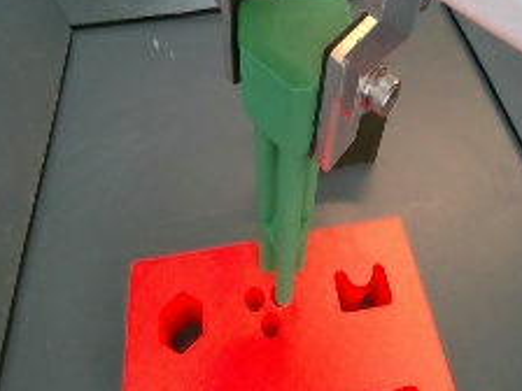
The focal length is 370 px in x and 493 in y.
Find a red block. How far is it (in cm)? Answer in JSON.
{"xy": [357, 364], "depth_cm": 25.8}
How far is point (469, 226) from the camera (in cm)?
36.4
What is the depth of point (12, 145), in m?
0.375
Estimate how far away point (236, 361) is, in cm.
26.0
